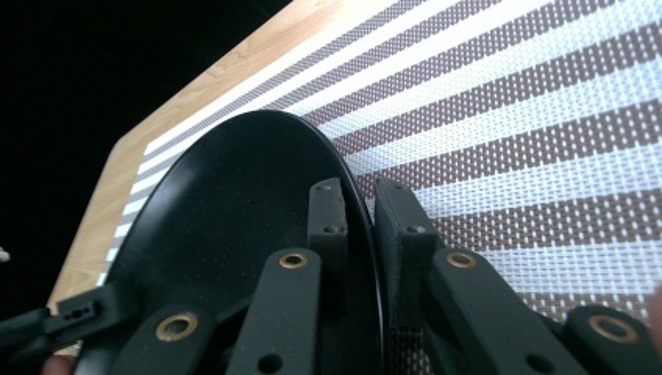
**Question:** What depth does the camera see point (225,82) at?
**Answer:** roughly 276 millimeters

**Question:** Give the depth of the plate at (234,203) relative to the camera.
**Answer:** roughly 175 millimeters

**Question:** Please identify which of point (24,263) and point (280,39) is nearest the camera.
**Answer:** point (280,39)

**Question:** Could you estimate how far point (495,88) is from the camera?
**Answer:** roughly 107 millimeters

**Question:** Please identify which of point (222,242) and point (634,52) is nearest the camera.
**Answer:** point (634,52)

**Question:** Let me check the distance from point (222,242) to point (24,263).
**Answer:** roughly 1148 millimeters

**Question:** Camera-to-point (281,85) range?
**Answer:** roughly 207 millimeters

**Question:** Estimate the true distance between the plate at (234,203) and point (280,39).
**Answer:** roughly 125 millimeters

